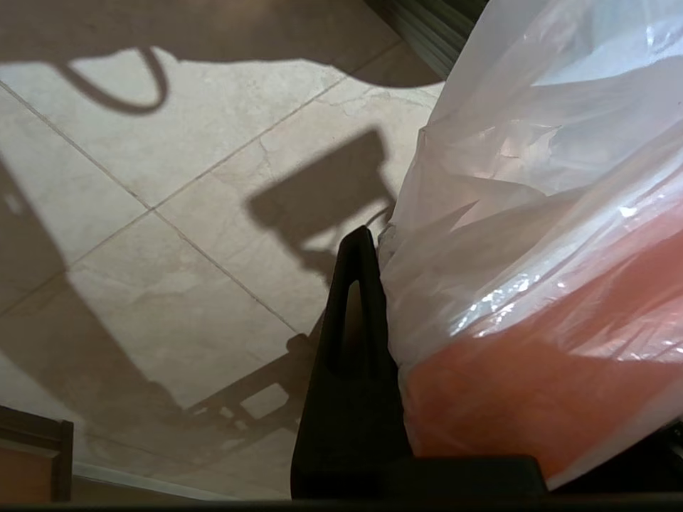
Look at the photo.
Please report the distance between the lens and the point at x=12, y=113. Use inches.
12.7 in

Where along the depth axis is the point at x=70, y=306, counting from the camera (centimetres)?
45.5 cm

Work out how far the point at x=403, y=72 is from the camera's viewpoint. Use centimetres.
41.5 cm

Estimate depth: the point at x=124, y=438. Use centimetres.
63.4 cm

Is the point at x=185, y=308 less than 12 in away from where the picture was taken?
No

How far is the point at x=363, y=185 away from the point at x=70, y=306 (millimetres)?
320 mm

